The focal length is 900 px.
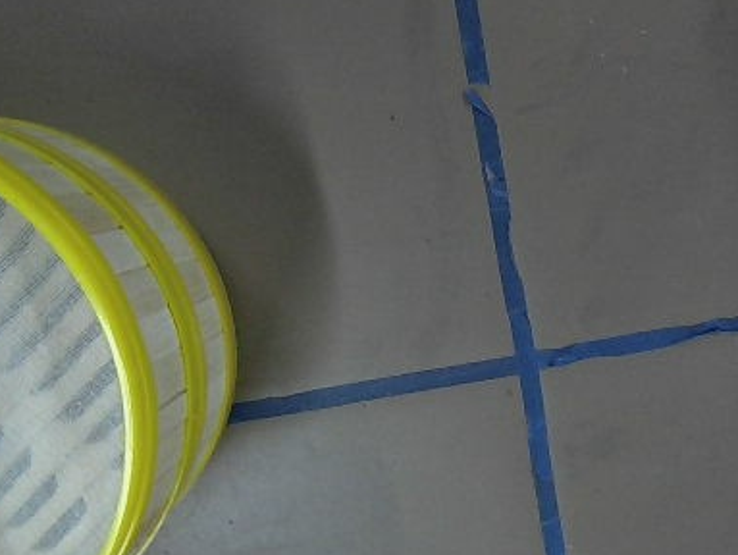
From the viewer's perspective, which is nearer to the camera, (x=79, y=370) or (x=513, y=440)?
(x=79, y=370)

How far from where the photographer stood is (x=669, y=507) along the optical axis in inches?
17.07

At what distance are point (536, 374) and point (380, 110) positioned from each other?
0.479 feet

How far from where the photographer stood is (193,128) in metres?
0.43

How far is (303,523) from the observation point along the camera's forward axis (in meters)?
0.45

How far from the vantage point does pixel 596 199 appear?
0.42 metres

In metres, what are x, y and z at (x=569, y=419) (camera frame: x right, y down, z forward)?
(0.099, 0.070, 0.433)

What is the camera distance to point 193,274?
1.309 ft

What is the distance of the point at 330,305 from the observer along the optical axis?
1.435ft

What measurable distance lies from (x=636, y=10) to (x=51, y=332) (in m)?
0.29

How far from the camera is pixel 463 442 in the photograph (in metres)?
0.44

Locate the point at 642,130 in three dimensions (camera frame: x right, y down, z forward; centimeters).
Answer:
(12.7, -6.9, 41.3)

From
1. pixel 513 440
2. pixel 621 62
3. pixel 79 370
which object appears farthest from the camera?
pixel 513 440

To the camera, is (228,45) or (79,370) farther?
(228,45)

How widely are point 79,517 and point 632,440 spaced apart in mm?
255

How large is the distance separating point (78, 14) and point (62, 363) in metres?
0.17

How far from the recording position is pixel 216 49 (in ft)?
1.40

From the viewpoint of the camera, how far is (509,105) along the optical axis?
41.8cm

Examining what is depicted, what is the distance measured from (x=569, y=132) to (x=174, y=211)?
0.19m

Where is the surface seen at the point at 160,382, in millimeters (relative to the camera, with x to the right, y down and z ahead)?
(-76, 39, 340)

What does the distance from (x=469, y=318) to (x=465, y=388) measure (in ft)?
0.11

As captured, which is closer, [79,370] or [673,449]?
[79,370]

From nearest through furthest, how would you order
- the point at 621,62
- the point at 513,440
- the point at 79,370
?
the point at 79,370 < the point at 621,62 < the point at 513,440
